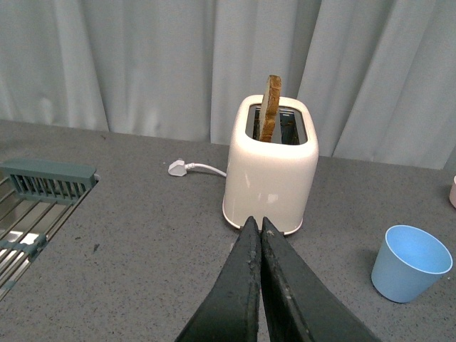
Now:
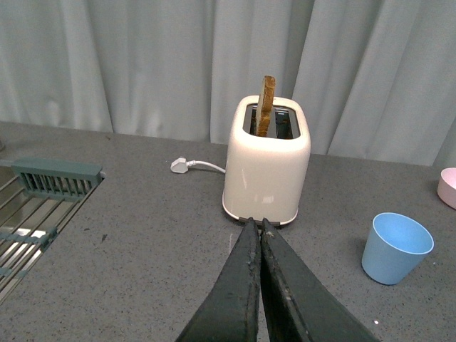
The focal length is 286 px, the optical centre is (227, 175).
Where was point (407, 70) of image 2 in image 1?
[420, 68]
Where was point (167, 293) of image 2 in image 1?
[162, 312]
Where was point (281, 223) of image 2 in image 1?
[286, 233]
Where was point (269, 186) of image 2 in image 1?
[273, 194]
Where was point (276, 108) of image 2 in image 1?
[281, 109]
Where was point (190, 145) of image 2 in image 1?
[189, 146]
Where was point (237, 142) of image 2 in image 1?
[239, 147]
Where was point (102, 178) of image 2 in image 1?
[96, 181]
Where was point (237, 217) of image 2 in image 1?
[238, 226]
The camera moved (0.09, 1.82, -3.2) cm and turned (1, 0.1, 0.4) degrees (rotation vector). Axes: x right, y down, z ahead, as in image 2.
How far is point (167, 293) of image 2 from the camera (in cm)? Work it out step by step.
Match in image 1: (162, 312)
Lens distortion: small
Without the rotation = (162, 312) rotated by (-1, -0.1, -0.4) degrees = (162, 319)
Parallax in y = 319 - 293 = 26 px
Pixels from centre = 319 - 175 = 144 px
Depth = (focal length × move down - pixels from centre × move ahead) / parallax = (286 × 1.82 - 144 × (-3.2)) / 26 = (520.52 - (-460.8)) / 26 = 981.32 / 26 = 37.7 cm
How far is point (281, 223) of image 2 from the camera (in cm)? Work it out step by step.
Match in image 1: (286, 233)
Lens distortion: small
Without the rotation = (286, 233) rotated by (-1, -0.1, -0.4) degrees = (286, 238)
Parallax in y = 238 - 223 = 15 px
Pixels from centre = 238 - 175 = 63 px
Depth = (focal length × move down - pixels from centre × move ahead) / parallax = (286 × 1.82 - 63 × (-3.2)) / 15 = (520.52 - (-201.6)) / 15 = 722.12 / 15 = 48.1 cm
